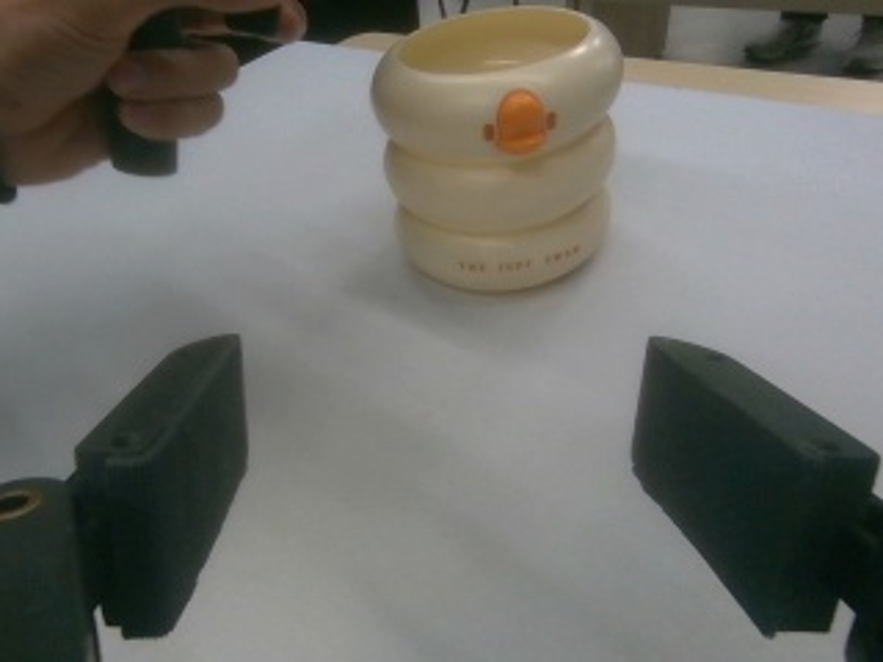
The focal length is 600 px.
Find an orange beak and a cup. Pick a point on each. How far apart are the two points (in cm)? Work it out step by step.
Orange beak: pixel (517, 119), depth ≈ 21.5 cm
Cup: pixel (500, 153), depth ≈ 22.7 cm
Offset across the image ≈ 0.9 cm
Depth offset = 22.7 - 21.5 = 1.2 cm
Distance = √(offset across the image² + depth offset²) = √(0.9² + 1.2²) = 1.5 cm
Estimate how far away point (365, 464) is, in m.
0.225
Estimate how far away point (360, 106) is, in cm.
47.1
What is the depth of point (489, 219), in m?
0.251
